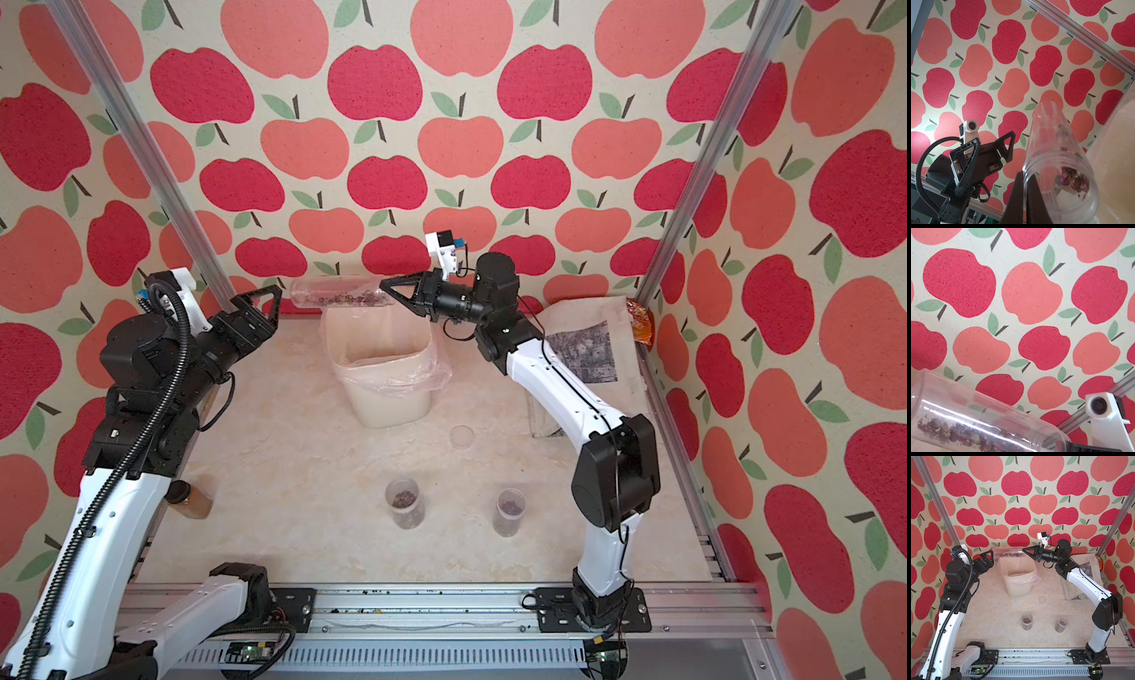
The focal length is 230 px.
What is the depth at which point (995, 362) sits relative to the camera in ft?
2.317

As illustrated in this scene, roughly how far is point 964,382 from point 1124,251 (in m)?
0.546

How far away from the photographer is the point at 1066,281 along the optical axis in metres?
0.650

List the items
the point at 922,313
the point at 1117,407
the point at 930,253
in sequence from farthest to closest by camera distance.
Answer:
the point at 922,313
the point at 930,253
the point at 1117,407

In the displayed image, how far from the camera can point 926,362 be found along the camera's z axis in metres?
0.606

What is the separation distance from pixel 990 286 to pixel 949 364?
24.5 centimetres

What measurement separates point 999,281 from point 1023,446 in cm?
43.3

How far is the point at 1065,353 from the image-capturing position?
2.623 feet

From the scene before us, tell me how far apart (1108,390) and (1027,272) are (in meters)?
0.592

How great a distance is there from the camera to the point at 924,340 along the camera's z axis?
0.565 meters

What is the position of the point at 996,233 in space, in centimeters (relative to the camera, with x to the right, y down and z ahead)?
(-6.2, -21.8, 50.3)

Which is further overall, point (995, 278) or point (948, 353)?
point (948, 353)

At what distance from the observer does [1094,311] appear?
0.744 m

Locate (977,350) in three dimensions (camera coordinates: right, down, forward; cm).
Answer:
(-13.4, 2.9, 65.6)

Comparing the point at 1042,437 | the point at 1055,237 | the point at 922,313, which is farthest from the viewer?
the point at 1055,237

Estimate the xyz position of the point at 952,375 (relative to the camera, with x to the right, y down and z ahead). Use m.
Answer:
(-0.219, 0.103, 0.670)

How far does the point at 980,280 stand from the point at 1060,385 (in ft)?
1.634

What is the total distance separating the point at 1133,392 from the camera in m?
0.944

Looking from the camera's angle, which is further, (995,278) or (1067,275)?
(1067,275)

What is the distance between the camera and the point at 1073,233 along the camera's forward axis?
583 millimetres

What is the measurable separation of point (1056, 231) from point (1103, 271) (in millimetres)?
184

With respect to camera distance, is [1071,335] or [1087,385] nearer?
[1071,335]

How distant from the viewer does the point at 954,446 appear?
17.9 cm
